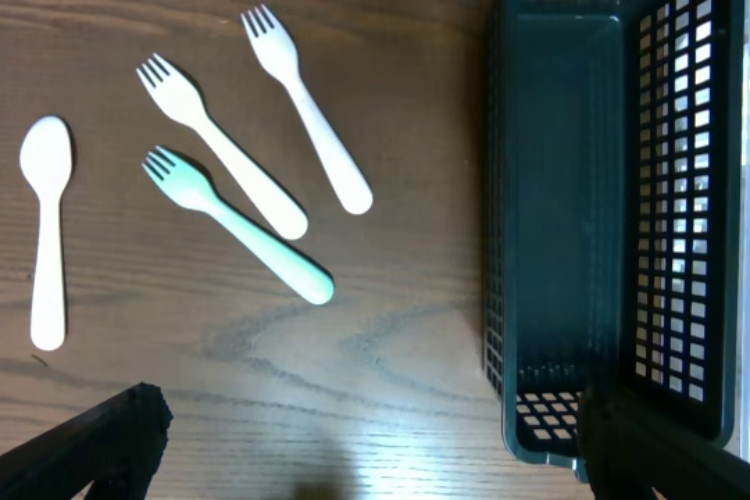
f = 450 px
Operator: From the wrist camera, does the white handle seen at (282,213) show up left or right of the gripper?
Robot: left
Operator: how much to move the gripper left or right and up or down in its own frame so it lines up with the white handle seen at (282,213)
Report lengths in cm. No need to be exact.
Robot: left: 6cm / down: 4cm
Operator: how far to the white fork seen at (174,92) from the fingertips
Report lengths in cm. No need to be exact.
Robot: around 28cm
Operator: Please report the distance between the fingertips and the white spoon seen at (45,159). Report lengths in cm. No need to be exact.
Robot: around 32cm
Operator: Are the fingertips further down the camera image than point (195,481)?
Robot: no
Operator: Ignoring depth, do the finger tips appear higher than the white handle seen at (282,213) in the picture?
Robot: no
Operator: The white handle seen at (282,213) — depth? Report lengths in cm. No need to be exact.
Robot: around 31cm
